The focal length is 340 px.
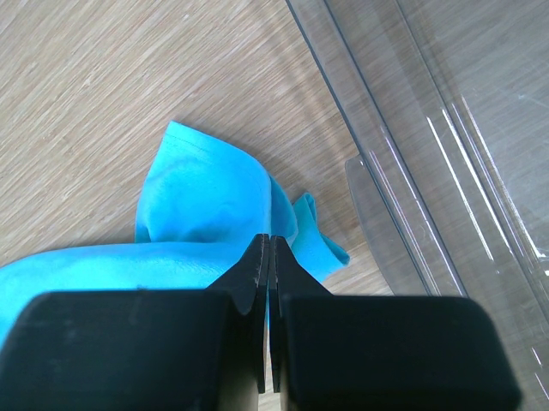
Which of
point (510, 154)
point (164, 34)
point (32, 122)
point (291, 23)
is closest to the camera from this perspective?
point (510, 154)

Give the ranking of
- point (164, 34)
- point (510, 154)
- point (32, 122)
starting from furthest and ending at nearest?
1. point (32, 122)
2. point (164, 34)
3. point (510, 154)

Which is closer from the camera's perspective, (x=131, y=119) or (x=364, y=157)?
(x=364, y=157)

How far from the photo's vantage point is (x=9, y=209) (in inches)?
12.69

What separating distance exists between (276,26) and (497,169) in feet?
0.565

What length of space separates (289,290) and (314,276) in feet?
0.488

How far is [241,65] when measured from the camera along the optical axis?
0.790 feet

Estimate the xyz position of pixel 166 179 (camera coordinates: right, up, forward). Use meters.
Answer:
(-0.081, 0.019, 0.250)

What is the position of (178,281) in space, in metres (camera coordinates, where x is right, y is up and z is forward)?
(-0.068, -0.053, 0.234)

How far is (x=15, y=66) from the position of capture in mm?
296

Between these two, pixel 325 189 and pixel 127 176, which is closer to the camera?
pixel 325 189

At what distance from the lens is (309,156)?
23.7cm

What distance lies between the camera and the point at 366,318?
33mm

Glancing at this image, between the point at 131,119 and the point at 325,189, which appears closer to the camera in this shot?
the point at 325,189

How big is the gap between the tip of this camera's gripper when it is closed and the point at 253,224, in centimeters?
9.6

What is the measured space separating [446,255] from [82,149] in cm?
30.0

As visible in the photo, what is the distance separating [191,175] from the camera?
0.248 m

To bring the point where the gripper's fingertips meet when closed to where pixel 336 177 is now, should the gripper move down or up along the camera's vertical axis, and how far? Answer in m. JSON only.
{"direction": "up", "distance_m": 0.037}

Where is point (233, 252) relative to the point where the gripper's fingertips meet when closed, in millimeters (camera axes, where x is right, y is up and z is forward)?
(-27, -15, 89)

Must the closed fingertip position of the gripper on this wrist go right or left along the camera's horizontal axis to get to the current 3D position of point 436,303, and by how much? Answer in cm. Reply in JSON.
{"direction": "right", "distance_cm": 1.9}

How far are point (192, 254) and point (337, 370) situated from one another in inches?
8.36

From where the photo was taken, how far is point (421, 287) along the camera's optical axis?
0.754ft

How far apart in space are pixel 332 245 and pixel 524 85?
0.490 feet

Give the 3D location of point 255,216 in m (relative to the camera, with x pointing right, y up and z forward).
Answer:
(-0.015, -0.008, 0.243)

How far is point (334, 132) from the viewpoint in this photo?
230 millimetres

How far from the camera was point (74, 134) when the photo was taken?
28.9 cm

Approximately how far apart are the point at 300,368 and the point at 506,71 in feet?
0.769
